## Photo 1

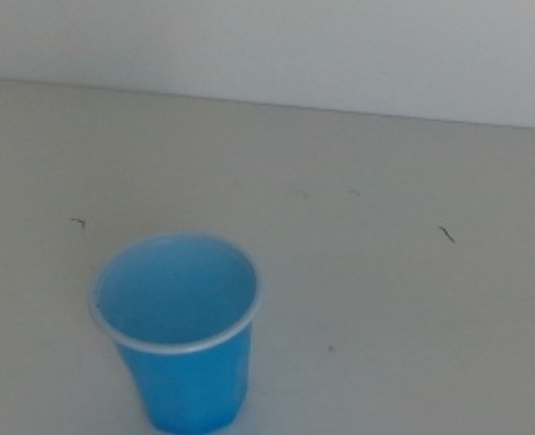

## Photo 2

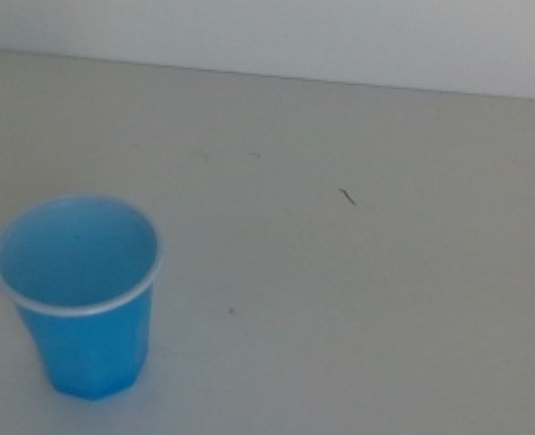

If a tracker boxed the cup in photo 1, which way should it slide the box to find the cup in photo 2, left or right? left
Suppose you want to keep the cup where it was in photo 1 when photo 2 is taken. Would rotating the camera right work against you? yes
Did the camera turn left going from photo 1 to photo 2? no
